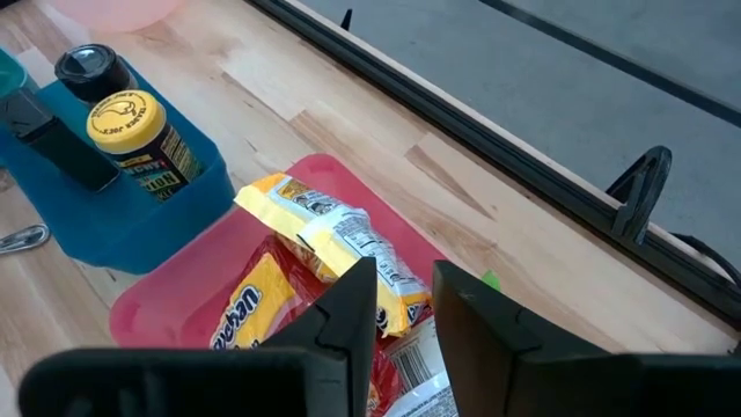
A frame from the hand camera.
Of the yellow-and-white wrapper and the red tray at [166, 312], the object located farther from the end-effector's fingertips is the red tray.
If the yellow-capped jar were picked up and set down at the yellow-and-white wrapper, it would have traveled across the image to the right.
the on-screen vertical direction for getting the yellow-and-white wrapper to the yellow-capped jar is up
